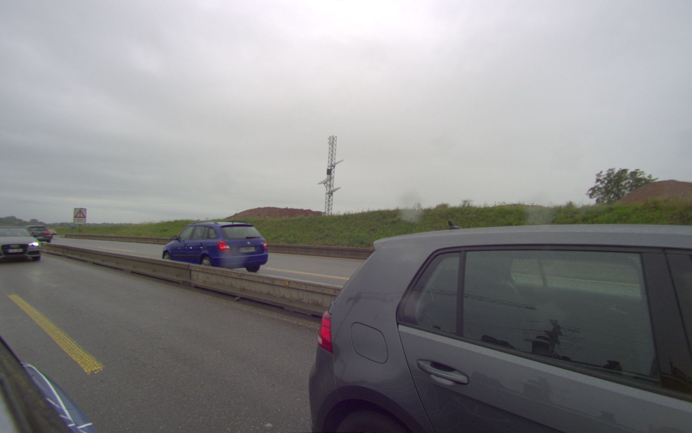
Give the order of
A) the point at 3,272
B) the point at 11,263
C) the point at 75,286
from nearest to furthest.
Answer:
1. the point at 75,286
2. the point at 3,272
3. the point at 11,263

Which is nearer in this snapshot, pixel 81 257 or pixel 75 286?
pixel 75 286

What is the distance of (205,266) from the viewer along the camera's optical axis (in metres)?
9.51

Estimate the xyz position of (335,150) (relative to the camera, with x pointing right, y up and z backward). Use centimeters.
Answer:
(-65, 767, -4379)

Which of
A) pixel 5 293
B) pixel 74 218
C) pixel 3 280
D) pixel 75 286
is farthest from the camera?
pixel 74 218

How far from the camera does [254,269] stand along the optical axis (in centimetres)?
821

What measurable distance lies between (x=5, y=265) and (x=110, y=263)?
4474 mm

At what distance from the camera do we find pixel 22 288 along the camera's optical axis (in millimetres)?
8313

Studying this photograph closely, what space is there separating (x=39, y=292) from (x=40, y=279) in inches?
92.1

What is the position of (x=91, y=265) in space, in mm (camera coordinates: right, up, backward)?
(-9179, -1803, -13231)

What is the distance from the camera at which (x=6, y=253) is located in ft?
47.2

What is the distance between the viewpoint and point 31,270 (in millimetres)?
11688

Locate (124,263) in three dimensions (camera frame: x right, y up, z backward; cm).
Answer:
(-685, -149, -1140)

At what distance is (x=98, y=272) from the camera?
11010 millimetres

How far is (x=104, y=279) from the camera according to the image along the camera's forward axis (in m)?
9.72

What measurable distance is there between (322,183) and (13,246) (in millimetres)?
31722

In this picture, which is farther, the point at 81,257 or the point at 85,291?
the point at 81,257

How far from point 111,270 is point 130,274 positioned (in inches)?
65.3

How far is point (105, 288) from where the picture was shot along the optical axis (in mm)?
8229

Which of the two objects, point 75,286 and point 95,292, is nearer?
point 95,292

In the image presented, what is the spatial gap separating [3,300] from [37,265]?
309 inches

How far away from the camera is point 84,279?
9.62 metres

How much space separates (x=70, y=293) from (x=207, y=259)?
2960 mm
